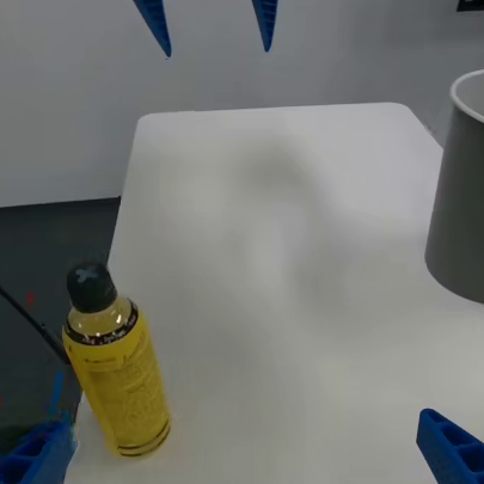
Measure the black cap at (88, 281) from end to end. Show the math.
Actual size ≈ 3.6 cm
Edges: (82, 263), (99, 311)
Size in the image = √((99 - 82)² + (311 - 263)²) = 51 px
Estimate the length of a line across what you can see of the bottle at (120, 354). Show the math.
Actual size ≈ 6.1 cm
Edges: (75, 373), (150, 343)
Size in the image = √((150 - 75)² + (373 - 343)²) = 81 px
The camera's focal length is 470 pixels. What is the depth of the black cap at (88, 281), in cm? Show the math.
Depth = focal length · actual size / size in the image = 470 · 3.6 / 51 = 33.2 cm
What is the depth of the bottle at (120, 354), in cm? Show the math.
Depth = focal length · actual size / size in the image = 470 · 6.1 / 81 = 35.4 cm
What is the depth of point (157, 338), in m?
0.548
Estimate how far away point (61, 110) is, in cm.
178.2
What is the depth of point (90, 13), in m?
1.578
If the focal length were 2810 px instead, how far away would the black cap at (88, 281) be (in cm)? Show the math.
Depth = focal length · actual size / size in the image = 2810 · 3.6 / 51 = 198.4 cm
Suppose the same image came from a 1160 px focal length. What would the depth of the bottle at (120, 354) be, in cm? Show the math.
Depth = focal length · actual size / size in the image = 1160 · 6.1 / 81 = 87.4 cm
